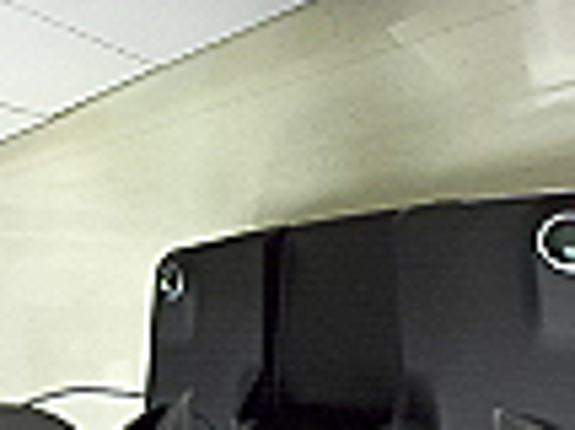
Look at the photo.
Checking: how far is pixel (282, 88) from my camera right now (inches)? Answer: roughly 40.3 inches
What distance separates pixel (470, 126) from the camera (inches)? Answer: roughly 31.9 inches
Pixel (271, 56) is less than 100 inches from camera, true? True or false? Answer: true
